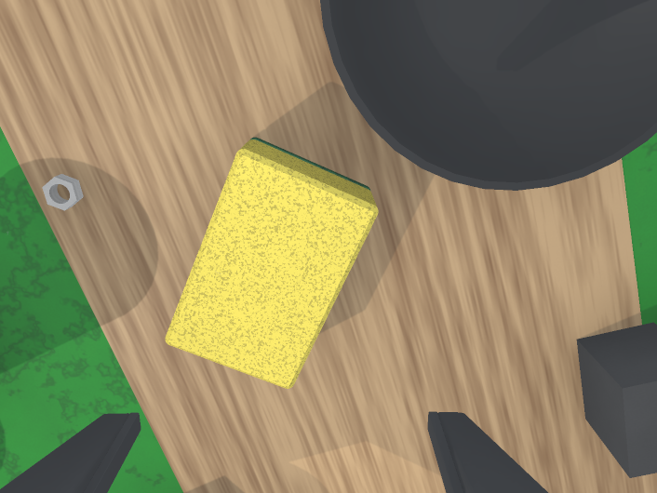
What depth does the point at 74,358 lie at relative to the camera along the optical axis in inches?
9.95

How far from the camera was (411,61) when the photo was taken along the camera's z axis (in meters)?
0.203

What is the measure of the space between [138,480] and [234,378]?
0.084 metres

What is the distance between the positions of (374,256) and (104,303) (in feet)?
0.420

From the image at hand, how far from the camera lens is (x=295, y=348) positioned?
0.210 meters

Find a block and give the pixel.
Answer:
(625, 394)

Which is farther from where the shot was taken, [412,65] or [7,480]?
[7,480]

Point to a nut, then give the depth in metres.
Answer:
(55, 196), 0.222 metres

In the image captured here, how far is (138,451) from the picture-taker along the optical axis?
10.66 inches

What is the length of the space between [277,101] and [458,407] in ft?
0.567

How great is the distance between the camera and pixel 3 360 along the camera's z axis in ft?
0.829

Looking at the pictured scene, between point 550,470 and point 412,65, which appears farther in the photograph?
point 550,470

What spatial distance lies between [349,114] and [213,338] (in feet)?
0.351

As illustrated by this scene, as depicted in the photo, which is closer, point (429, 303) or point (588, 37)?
point (588, 37)

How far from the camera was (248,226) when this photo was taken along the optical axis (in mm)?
193

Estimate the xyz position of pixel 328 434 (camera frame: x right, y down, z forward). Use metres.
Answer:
(0.000, 0.097, 0.268)

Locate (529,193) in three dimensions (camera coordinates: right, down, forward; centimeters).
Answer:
(8.8, -2.3, 22.7)

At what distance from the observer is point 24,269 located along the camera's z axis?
23.7 centimetres

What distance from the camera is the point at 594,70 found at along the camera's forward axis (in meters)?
0.202

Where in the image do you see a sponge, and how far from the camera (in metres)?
[271,263], 0.198 metres
